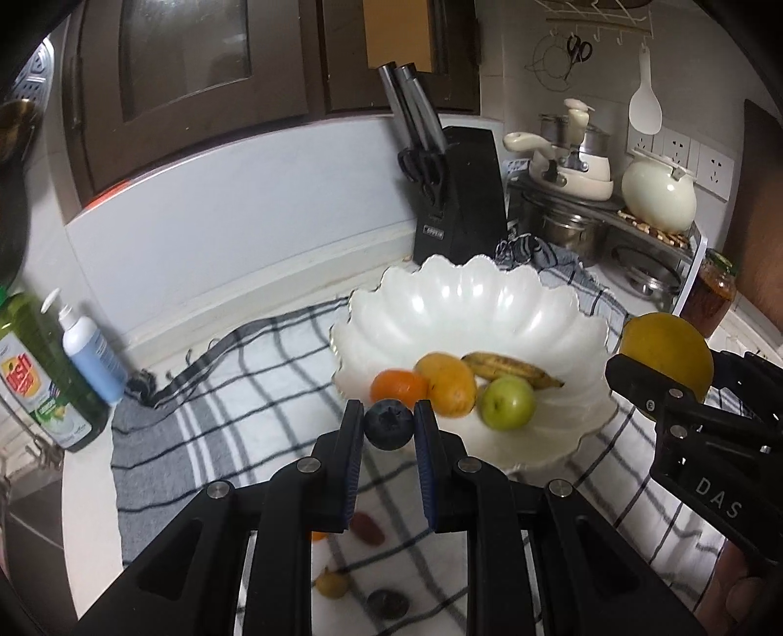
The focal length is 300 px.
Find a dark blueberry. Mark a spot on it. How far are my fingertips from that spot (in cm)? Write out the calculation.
Where the fingertips would meet: pixel (387, 410), depth ≈ 13.1 cm
Dark blueberry: pixel (388, 423), depth ≈ 11.5 cm
Ahead = object depth − fingertip depth = 11.5 − 13.1 = -1.6 cm
Right of the fingertips ≈ 0.0 cm
Down from the fingertips ≈ 0.1 cm
Total distance = √(ahead² + right² + down²) = √((-1.6)² + 0.0² + 0.1²) = 1.6 cm
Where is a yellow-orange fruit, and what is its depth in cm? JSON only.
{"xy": [449, 385], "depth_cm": 25.6}
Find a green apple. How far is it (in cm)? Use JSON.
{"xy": [505, 403], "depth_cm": 23.0}
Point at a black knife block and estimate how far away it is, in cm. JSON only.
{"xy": [457, 195], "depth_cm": 37.6}
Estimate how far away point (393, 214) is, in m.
0.488
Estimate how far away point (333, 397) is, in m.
0.306
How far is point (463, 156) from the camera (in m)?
0.347
